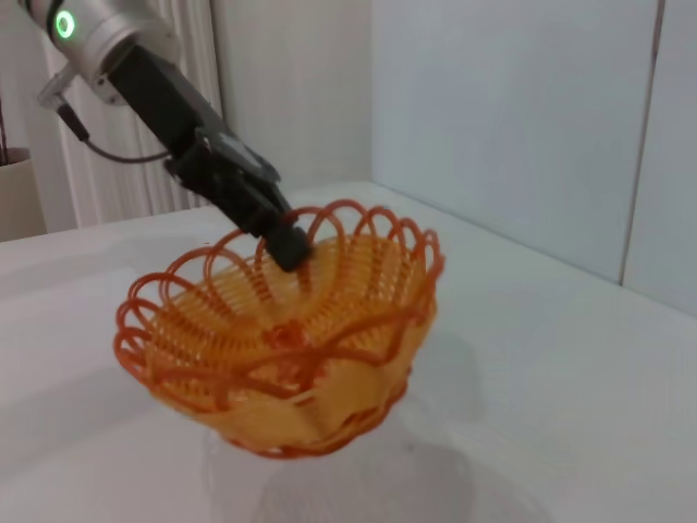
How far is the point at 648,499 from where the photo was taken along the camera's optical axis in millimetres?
316

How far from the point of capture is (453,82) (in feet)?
2.27

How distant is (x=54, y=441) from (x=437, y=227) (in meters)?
0.44

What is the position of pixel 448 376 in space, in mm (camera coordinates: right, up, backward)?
(59, -73, -424)

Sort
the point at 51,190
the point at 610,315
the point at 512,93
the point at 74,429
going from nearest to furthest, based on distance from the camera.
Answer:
1. the point at 74,429
2. the point at 610,315
3. the point at 512,93
4. the point at 51,190

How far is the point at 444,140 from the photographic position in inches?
28.63

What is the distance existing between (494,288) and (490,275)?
3.0cm

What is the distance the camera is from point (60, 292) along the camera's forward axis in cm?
57.5

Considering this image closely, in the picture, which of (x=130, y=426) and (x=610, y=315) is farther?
(x=610, y=315)

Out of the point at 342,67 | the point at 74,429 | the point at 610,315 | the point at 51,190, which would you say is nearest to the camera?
the point at 74,429

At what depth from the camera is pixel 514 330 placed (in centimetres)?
48.0

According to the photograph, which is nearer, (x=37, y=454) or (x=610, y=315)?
(x=37, y=454)

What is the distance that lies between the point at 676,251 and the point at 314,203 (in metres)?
0.43

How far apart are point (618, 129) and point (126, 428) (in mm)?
413

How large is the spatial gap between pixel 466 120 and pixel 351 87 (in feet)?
1.75

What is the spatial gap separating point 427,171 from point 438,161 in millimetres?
26

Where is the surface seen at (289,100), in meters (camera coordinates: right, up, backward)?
(-0.145, 0.354, -1.443)

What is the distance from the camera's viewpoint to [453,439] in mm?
363

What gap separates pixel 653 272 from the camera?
20.28 inches

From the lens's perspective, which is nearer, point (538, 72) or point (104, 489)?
point (104, 489)

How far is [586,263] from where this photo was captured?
1.889ft

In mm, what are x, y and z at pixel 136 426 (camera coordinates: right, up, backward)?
(-127, -95, -385)

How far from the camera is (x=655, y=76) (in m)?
0.48
